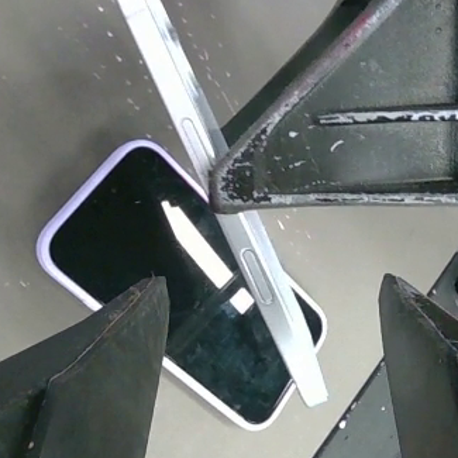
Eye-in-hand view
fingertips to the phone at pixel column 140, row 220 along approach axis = 81 millimeters.
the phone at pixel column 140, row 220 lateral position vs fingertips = Left: 60 millimeters.
